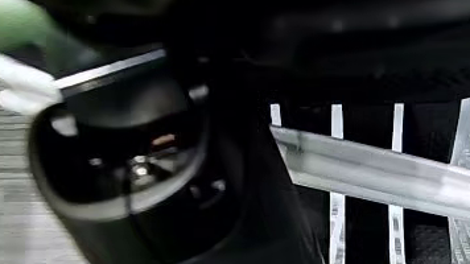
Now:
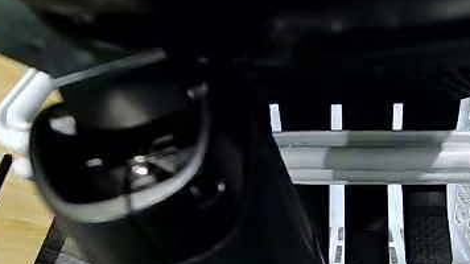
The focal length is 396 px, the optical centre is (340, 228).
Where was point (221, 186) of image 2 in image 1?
on the gripper
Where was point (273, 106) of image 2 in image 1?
on the gripper
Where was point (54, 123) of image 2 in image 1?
on the gripper
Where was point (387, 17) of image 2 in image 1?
on the gripper
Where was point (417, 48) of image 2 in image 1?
on the gripper
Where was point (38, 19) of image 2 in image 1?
on the gripper
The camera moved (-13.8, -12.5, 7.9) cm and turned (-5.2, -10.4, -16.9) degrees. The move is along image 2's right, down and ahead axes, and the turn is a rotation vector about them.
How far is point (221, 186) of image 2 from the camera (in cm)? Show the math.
Match in image 1: it moves with the camera, so can't triangulate
Estimated depth ≈ 5.9 cm
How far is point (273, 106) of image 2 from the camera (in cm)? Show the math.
Match in image 1: it moves with the camera, so can't triangulate
Estimated depth ≈ 9.0 cm
